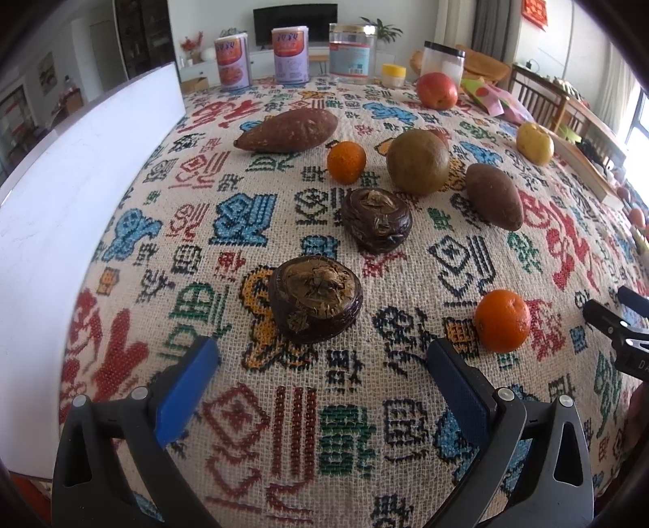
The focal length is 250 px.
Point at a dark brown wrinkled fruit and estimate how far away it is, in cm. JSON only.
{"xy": [314, 294], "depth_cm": 10.2}
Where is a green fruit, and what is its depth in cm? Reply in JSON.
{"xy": [417, 158], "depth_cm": 14.7}
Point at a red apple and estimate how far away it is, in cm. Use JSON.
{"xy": [436, 88], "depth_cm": 27.3}
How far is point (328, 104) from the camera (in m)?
0.294
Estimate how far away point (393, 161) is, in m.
0.161
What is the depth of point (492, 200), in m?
0.141
